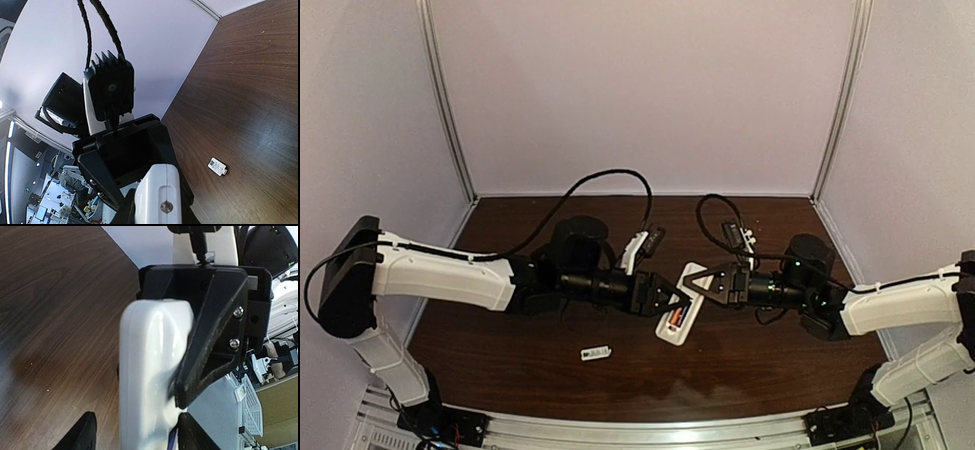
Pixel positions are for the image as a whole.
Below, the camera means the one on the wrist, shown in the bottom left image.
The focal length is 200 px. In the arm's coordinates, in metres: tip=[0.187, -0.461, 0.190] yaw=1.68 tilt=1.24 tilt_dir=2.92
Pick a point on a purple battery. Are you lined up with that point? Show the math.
Purple battery: pixel (172, 443)
Where the gripper would land, going straight down: (136, 421)
Offset right in the picture ~ 0.010 m
Offset up in the picture ~ -0.012 m
Picture right, in the arm's axes = (cos(yaw), sin(yaw)) = (cos(1.68), sin(1.68)) = (-0.109, 0.994)
Picture up, in the arm's axes = (-sin(yaw), cos(yaw)) = (-0.994, -0.109)
Move = offset right * picture right + offset up * picture up = 0.010 * (-0.109, 0.994) + (-0.012) * (-0.994, -0.109) = (0.011, 0.011) m
Target = tip + move = (0.187, -0.461) + (0.011, 0.011) = (0.198, -0.450) m
Length of the move = sqrt(0.011**2 + 0.011**2) = 0.016 m
Lined up (within 0.02 m)? 0.016 < 0.02, so yes
